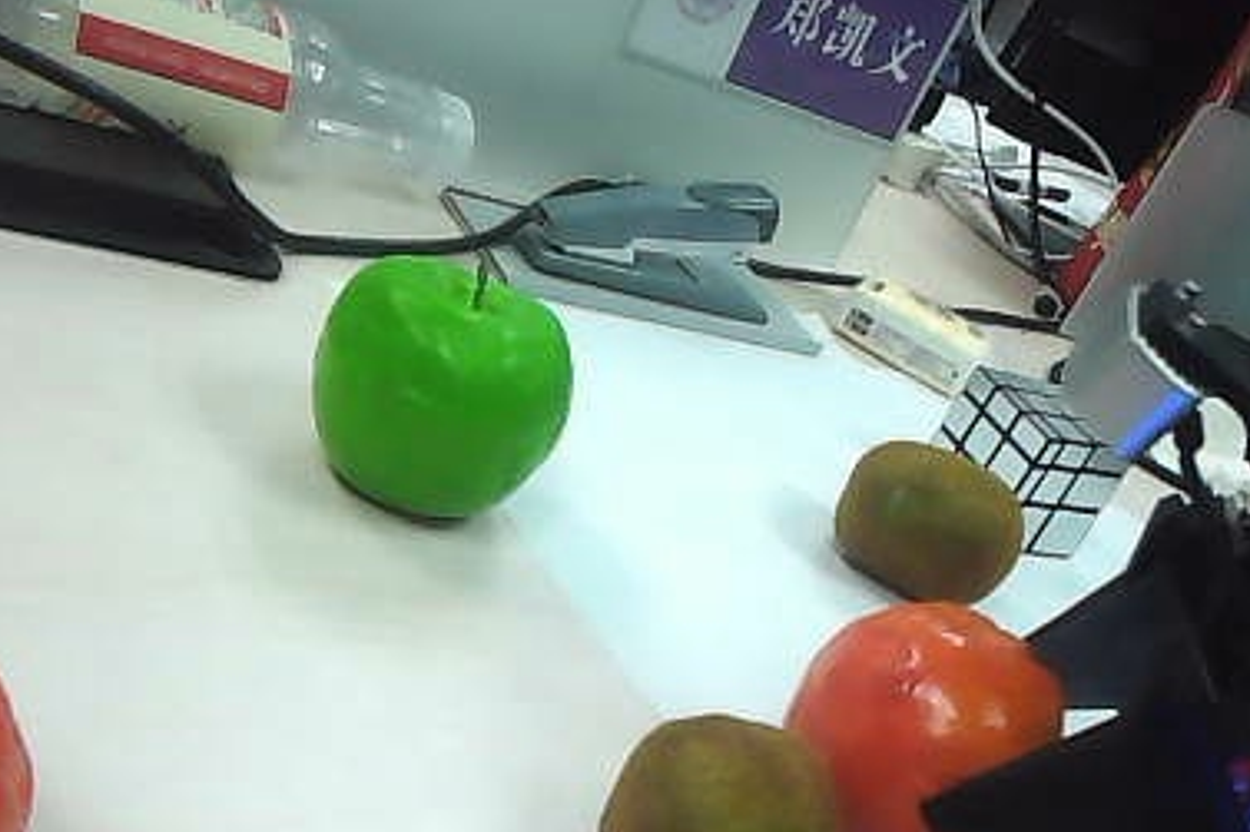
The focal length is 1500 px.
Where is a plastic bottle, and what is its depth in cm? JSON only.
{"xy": [250, 77], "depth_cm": 59.7}
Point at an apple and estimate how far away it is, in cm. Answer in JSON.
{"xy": [442, 366], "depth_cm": 43.7}
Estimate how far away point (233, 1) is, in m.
0.599
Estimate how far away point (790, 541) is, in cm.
57.9
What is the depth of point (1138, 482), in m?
0.825
